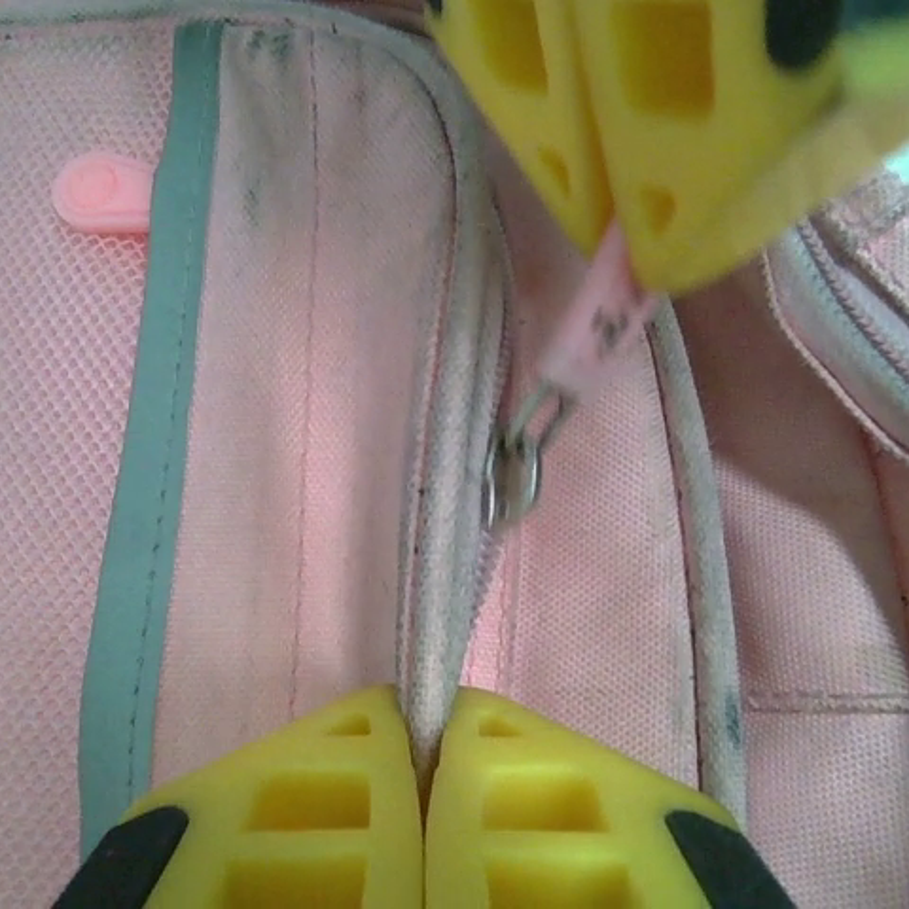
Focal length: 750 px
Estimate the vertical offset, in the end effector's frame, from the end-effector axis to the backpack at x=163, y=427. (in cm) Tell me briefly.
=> Shift 2.8 cm up to line up.
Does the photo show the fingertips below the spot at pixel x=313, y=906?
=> No.
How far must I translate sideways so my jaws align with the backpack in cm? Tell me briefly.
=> It's 3.9 cm left.
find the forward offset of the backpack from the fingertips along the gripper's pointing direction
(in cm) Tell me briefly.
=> 3.2 cm or so.
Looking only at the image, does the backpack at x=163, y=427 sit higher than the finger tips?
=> Yes.
